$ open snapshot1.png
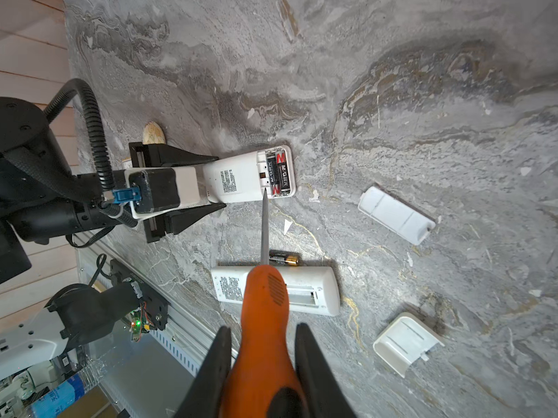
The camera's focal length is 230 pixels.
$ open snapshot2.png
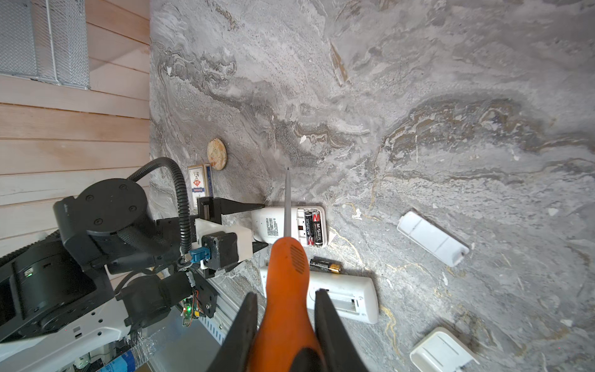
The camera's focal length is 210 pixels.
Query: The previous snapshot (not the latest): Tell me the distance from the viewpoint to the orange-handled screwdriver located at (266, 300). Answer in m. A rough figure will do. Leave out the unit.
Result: 0.09
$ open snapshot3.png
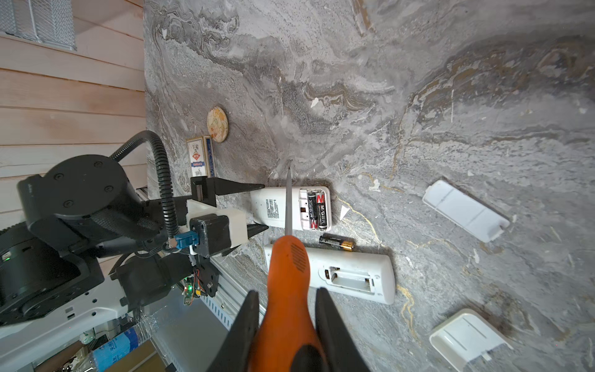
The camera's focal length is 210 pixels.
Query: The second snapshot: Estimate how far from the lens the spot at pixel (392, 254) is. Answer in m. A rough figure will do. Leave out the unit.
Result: 0.25
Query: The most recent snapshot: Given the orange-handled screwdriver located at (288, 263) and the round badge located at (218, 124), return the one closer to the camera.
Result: orange-handled screwdriver
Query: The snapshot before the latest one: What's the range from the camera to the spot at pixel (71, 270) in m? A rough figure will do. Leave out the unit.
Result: 0.20
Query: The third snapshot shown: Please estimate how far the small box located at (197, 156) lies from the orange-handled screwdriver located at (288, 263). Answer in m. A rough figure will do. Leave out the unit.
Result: 0.35
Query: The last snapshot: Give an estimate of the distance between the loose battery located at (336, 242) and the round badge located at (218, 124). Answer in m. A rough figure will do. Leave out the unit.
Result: 0.26
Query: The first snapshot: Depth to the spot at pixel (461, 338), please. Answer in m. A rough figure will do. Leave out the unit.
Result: 0.22
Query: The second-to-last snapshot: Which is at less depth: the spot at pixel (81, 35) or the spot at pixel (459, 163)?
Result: spot at pixel (459, 163)
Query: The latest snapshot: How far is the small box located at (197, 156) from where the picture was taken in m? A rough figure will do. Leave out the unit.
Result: 0.39
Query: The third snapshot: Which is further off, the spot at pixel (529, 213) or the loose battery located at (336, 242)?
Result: loose battery located at (336, 242)
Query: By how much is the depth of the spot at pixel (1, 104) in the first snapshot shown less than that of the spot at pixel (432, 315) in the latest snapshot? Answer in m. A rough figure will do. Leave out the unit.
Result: 0.06
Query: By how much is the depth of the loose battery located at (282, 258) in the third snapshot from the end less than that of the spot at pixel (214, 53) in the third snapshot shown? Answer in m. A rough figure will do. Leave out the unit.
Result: 0.07
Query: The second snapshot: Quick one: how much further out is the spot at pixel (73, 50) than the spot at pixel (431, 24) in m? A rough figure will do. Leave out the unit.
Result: 0.15
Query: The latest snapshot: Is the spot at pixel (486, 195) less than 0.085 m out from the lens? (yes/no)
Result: No.
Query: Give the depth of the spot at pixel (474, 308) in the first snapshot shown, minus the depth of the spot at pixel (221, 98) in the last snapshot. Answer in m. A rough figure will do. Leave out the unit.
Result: -0.14
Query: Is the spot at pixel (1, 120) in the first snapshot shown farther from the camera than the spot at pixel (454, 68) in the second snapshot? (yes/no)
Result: No.
